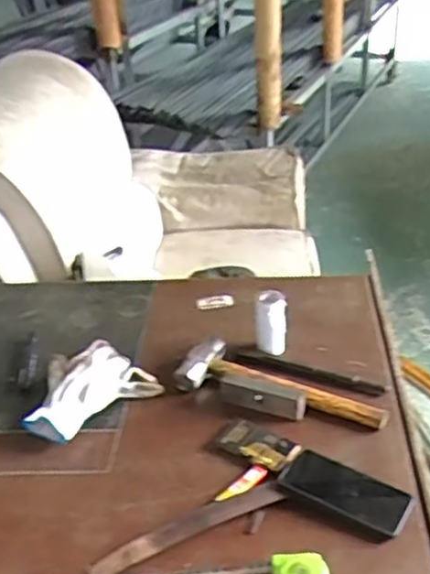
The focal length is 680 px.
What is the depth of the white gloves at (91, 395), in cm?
99.5
